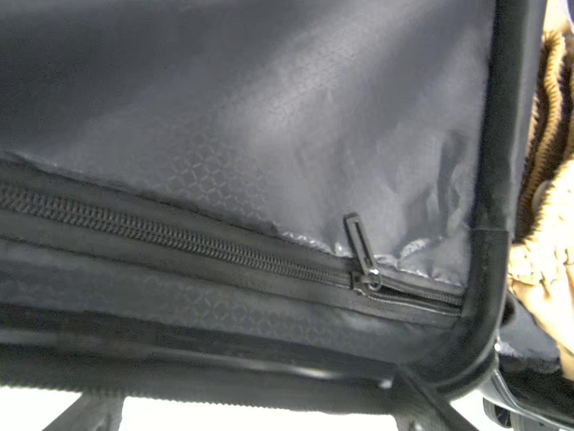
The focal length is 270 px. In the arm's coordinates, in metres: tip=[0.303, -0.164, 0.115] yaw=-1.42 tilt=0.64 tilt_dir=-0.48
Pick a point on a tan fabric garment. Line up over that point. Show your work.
Tan fabric garment: at (571, 281)
Going straight down, the gripper lands at: (254, 386)
Error right in the image ≈ 0.207 m
Error up in the image ≈ 0.022 m
Image right, in the arm's axes = (cos(yaw), sin(yaw)) = (cos(-1.42), sin(-1.42)) = (0.150, -0.989)
Image up, in the arm's axes = (-sin(yaw), cos(yaw)) = (0.989, 0.150)
Move = error right × image right + error up × image up = 0.207 × (0.150, -0.989) + 0.022 × (0.989, 0.150) = (0.053, -0.201) m
Target = tip + move = (0.303, -0.164) + (0.053, -0.201) = (0.356, -0.365) m
Length of the move = √(0.053² + (-0.201)²) = 0.208 m
Lined up before moving (within 0.02 m)? 0.208 ≥ 0.02, so no
